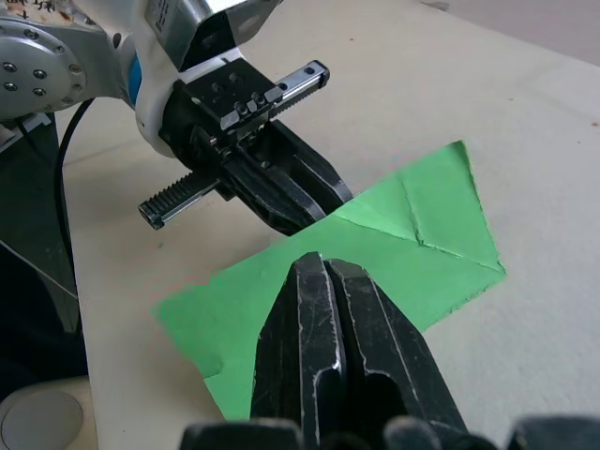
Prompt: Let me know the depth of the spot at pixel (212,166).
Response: 171 mm

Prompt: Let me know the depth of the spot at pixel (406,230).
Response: 141 mm

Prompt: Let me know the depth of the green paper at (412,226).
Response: 142 mm

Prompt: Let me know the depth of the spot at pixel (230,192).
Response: 179 mm

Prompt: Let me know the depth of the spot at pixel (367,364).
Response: 58 mm

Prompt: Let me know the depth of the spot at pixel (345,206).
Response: 137 mm

